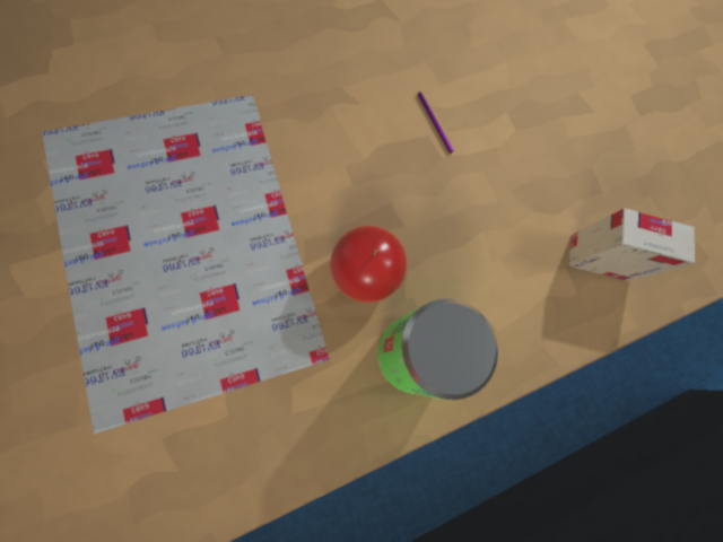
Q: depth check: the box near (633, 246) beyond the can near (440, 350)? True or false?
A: true
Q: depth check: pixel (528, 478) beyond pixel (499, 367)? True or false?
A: true
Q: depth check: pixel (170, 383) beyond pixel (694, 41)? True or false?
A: false
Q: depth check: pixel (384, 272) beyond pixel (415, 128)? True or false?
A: false
